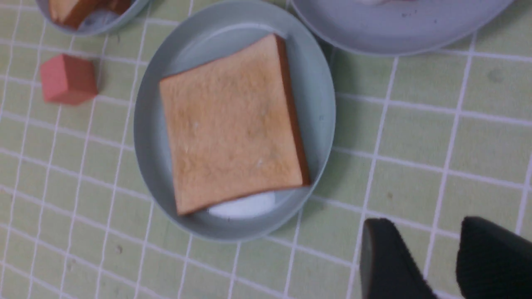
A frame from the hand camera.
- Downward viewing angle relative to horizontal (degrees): 66
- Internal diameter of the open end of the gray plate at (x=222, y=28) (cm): 18.2
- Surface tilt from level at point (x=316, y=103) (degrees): 16
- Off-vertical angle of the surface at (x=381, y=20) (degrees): 87
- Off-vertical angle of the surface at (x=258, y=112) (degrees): 86
